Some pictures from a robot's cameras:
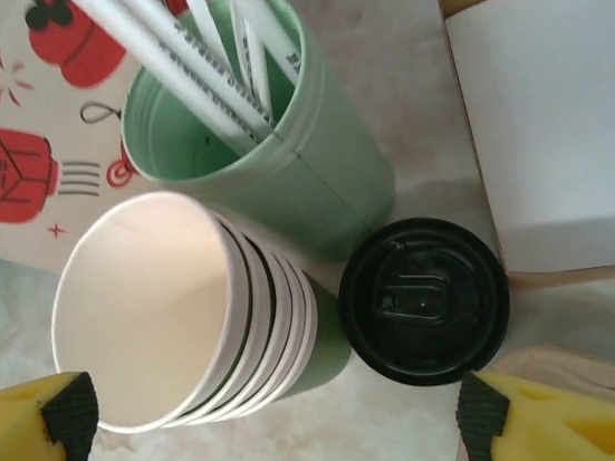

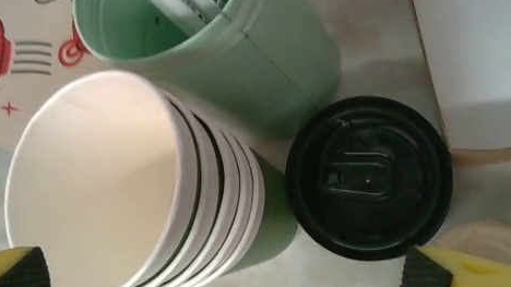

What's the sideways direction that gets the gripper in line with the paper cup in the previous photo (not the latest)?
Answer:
Left.
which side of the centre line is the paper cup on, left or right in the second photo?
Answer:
Left.
